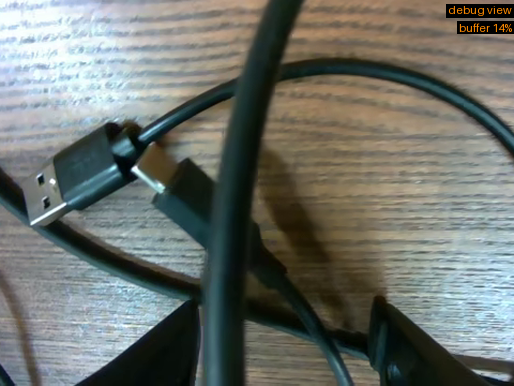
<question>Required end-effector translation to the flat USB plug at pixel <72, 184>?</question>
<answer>left 51 mm, up 39 mm, forward 3 mm</answer>
